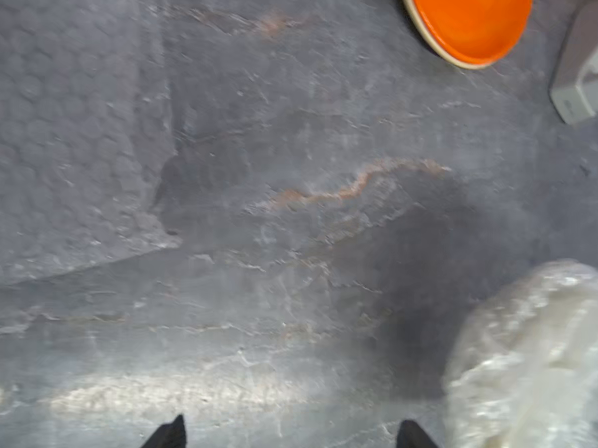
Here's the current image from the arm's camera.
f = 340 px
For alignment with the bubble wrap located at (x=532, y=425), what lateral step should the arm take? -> I'd say 14.8 centimeters to the right.
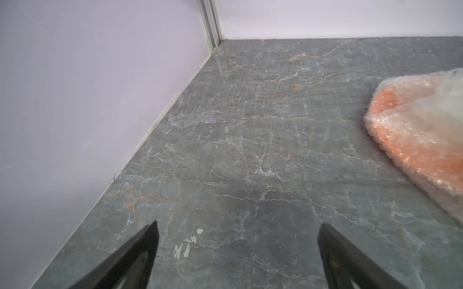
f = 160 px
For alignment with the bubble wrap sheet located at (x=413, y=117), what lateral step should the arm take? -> I'd say 22.7 centimeters to the right.
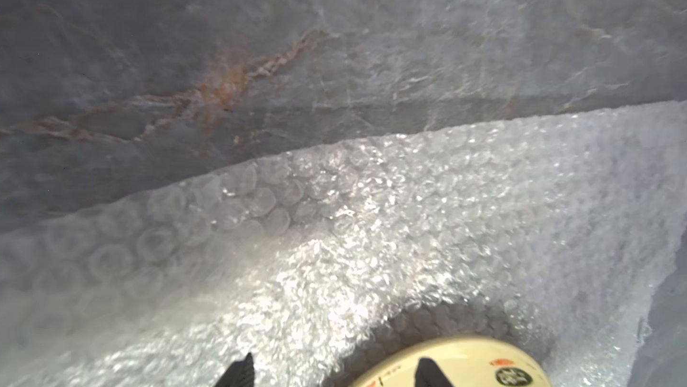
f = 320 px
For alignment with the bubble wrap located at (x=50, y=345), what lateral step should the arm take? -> I'd say 9.2 centimeters to the left.
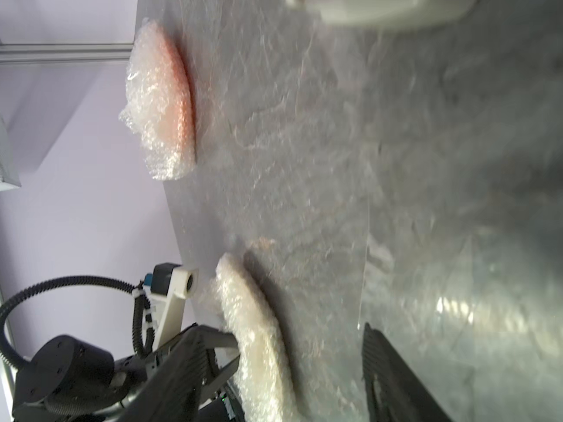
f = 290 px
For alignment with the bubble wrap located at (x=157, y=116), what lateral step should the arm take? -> I'd say 14.3 centimeters to the left.
